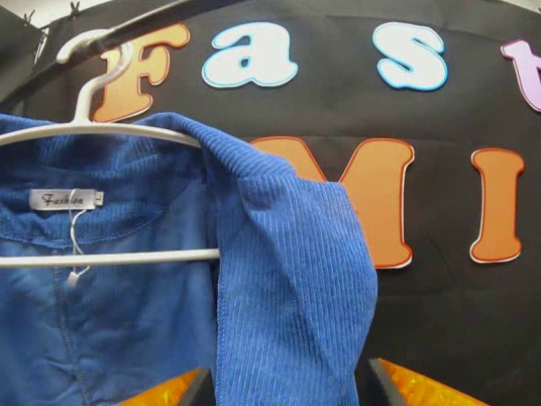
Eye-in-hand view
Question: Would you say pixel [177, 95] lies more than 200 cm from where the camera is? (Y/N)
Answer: N.

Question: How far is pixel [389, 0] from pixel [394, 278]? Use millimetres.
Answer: About 952 mm.

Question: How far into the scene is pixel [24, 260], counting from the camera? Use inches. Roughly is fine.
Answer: About 7 in.

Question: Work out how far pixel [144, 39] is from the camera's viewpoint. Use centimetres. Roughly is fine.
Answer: About 81 cm.

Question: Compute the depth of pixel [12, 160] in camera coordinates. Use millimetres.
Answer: About 185 mm.

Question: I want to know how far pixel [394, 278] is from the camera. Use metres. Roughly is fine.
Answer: About 0.67 m.

